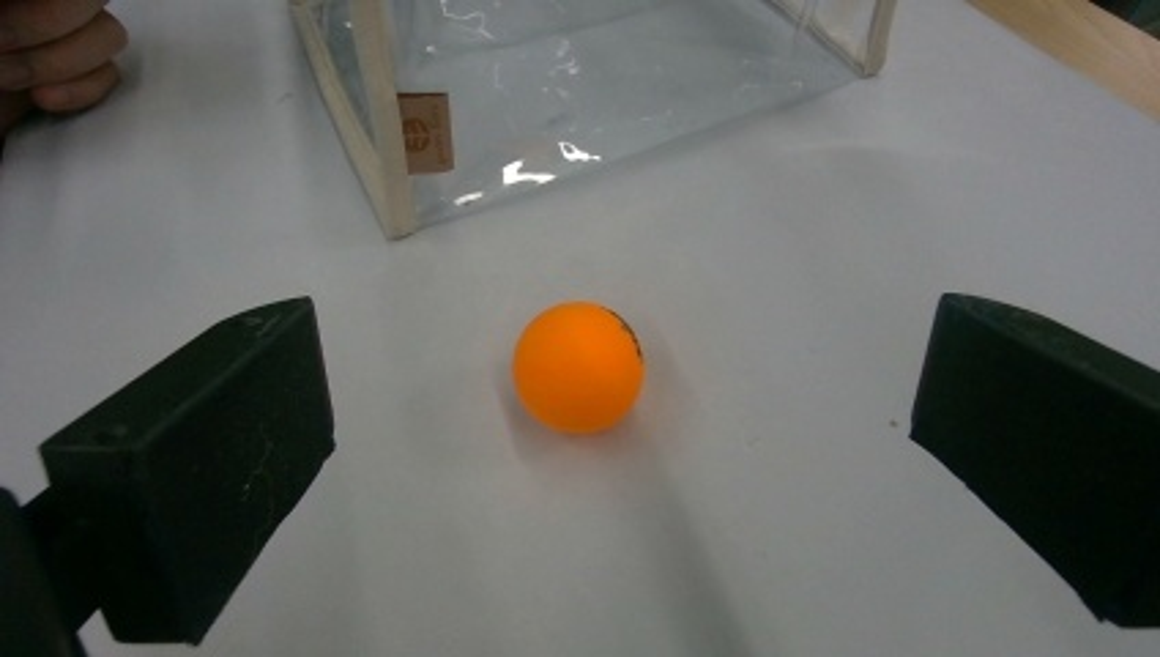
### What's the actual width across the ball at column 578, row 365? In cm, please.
3.9 cm.

